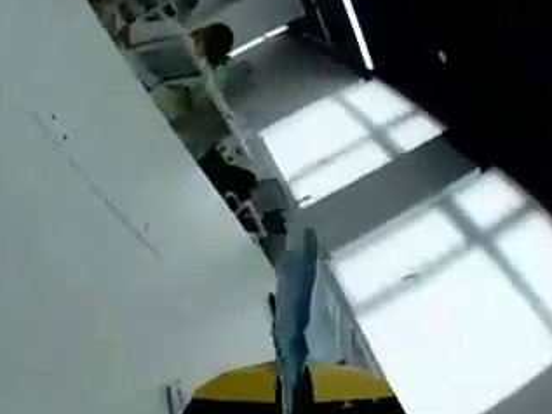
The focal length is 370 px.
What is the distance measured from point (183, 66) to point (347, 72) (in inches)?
139.41

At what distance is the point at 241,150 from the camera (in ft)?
11.506

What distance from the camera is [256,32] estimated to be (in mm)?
5465

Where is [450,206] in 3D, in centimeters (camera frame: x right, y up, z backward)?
(146.9, 0.7, -287.2)

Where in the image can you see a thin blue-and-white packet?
(293, 300)

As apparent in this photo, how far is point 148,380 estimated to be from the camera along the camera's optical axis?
359mm

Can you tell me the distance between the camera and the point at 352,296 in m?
2.699

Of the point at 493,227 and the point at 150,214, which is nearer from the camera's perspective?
the point at 150,214

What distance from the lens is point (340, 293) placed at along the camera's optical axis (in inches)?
108.86

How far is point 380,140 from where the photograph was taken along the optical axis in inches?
150.38

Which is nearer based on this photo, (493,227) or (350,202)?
(493,227)

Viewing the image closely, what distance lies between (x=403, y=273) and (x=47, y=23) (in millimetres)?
2687

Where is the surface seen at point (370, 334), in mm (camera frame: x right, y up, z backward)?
(663, -906, -2444)

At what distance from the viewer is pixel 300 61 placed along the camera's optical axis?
5691mm

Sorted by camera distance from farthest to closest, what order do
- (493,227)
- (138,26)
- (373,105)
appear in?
1. (373,105)
2. (493,227)
3. (138,26)

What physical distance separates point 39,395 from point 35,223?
0.173 m

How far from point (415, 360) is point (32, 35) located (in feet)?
8.356

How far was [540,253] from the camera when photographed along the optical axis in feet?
7.425
